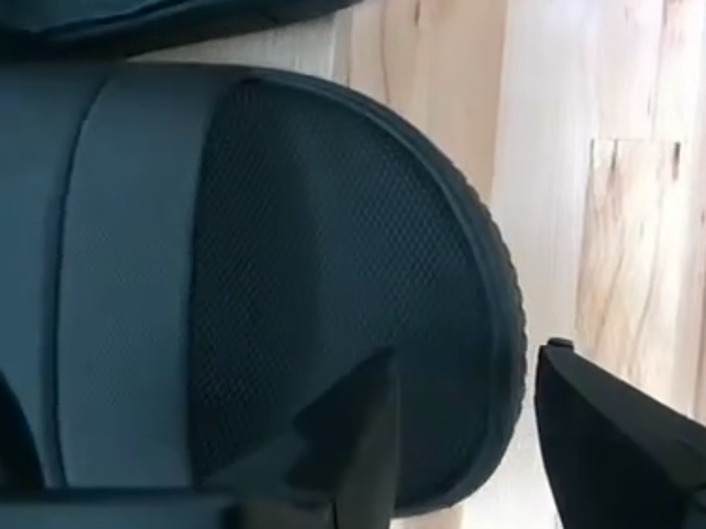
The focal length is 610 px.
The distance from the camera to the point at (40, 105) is 6in.
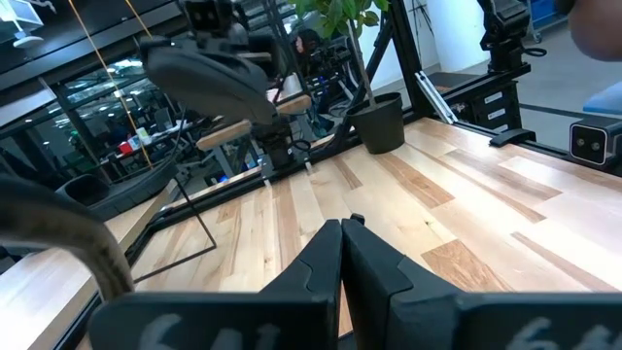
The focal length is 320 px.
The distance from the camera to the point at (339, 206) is 21in.
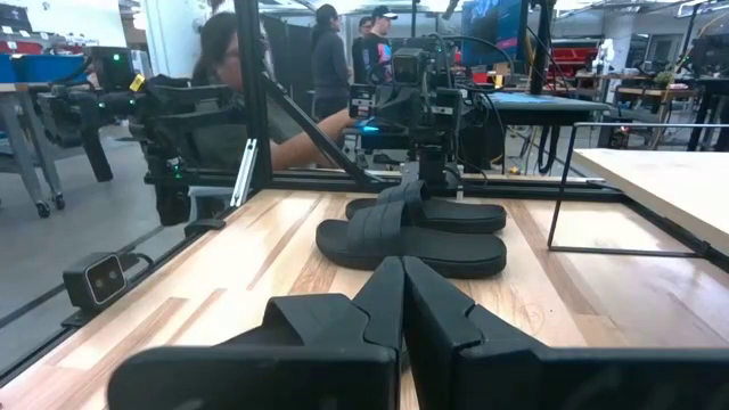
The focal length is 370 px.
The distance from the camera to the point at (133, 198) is 126in.
